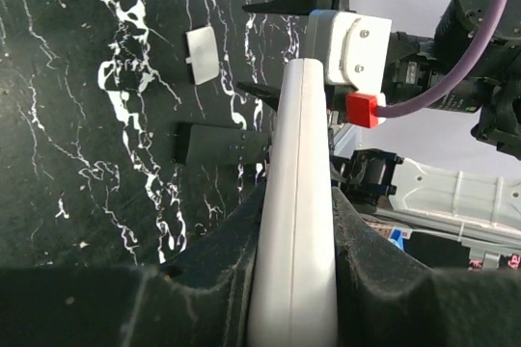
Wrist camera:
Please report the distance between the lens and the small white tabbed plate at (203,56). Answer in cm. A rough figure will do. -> 39 centimetres from the camera.
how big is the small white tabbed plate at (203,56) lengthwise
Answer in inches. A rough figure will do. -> Around 2 inches long.
